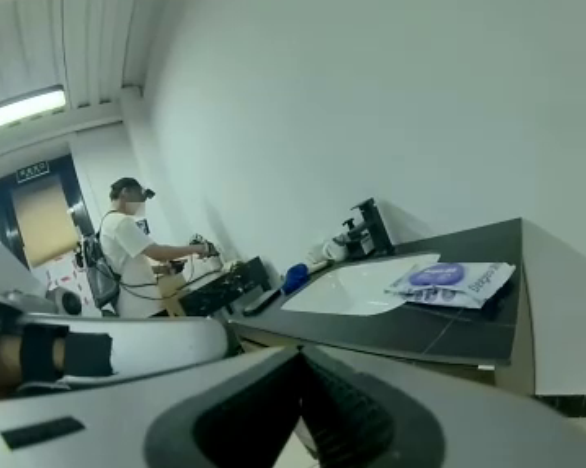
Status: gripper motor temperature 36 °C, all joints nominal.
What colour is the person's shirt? The person's shirt is white.
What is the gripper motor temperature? The gripper motor temperature is 36 °C.
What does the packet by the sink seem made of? It seems to be made of soft plastic film.
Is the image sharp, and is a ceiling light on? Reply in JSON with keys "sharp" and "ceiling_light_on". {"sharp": false, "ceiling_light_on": true}
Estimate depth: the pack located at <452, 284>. ~336 mm
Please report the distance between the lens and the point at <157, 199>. ~2320 mm
